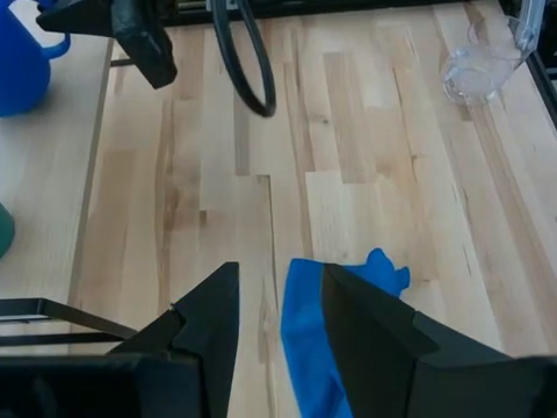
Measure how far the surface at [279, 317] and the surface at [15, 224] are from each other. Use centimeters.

~26.2 cm

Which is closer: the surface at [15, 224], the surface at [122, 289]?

The surface at [15, 224]

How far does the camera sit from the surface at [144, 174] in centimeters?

~47.1 cm

